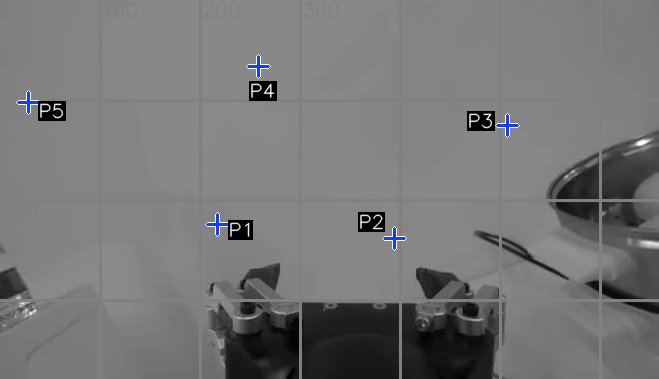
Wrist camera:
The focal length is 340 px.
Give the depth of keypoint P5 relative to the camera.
605mm
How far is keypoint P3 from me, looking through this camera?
619mm
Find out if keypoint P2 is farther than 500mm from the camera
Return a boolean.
true
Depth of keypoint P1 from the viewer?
651mm
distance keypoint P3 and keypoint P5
871mm
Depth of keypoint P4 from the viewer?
593mm
